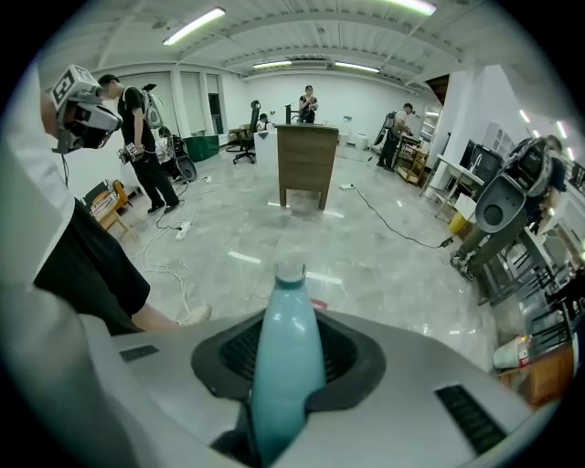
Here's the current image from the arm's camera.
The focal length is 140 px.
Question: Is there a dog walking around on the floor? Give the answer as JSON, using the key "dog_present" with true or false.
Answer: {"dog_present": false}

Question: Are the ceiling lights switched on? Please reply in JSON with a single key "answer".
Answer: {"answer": "yes"}

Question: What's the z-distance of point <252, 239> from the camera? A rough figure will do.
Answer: 110 cm

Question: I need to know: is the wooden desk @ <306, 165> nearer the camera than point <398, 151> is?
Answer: yes

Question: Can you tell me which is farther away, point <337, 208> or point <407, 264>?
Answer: point <337, 208>

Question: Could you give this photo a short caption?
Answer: Gripper's view of people working in a bright white room

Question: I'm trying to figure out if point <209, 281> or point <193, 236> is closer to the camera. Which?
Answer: point <209, 281>

